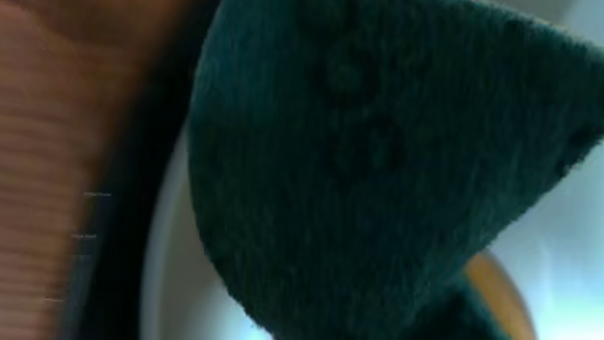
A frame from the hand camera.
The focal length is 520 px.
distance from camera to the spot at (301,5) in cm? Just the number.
7.0
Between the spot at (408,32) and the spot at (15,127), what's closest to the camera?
spot at (408,32)
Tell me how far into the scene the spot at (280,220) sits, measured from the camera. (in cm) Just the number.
7.2
